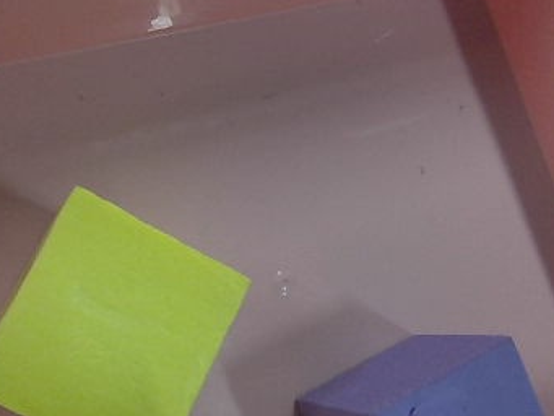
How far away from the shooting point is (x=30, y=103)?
0.28 m

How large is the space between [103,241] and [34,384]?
0.04m

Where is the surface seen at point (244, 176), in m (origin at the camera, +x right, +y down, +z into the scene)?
(-0.013, -0.013, 0.306)

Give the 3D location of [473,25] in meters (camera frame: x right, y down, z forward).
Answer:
(0.095, -0.089, 0.366)

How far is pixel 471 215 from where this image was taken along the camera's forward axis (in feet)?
1.14

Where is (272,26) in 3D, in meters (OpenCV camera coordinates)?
(-0.002, -0.078, 0.323)

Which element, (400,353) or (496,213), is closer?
(400,353)

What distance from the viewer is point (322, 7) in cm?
33.5

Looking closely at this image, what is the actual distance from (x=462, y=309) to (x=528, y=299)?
37mm

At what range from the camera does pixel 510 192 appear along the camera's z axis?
1.172 feet

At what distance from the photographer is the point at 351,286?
31.7 centimetres

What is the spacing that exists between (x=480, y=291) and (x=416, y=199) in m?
0.05

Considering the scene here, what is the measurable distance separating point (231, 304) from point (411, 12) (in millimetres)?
188

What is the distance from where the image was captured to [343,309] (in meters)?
0.31

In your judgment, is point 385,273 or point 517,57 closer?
point 385,273

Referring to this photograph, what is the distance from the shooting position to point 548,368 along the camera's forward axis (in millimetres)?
348

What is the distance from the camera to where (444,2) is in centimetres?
36.2

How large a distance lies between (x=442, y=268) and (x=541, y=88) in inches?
3.97

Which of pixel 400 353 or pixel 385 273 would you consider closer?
pixel 400 353

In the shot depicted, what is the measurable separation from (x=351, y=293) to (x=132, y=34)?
137 millimetres

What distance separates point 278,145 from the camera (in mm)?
314

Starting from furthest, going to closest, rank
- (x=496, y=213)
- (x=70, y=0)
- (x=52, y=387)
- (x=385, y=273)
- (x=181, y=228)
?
(x=496, y=213) > (x=385, y=273) > (x=181, y=228) > (x=70, y=0) > (x=52, y=387)

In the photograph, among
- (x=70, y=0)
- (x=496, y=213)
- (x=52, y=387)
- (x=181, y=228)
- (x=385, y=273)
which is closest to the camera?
(x=52, y=387)
